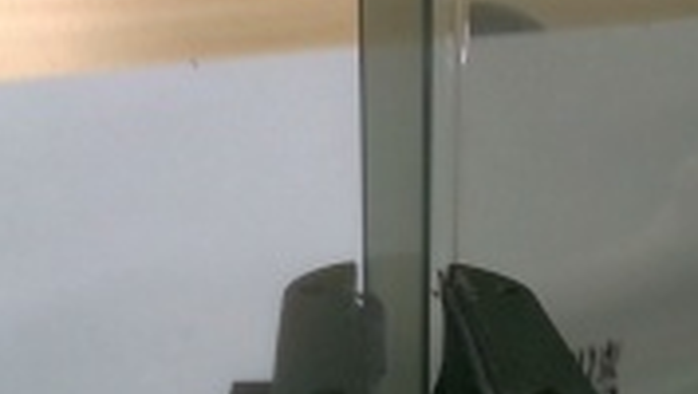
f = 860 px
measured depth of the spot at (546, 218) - 0.138 meters.
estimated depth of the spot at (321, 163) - 0.229 meters.
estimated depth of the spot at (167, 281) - 0.185 meters.
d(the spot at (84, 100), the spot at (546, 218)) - 0.127 meters.
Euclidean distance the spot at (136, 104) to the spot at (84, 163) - 0.026 meters.
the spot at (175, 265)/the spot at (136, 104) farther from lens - The spot at (136, 104).
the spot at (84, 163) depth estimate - 0.201 meters.
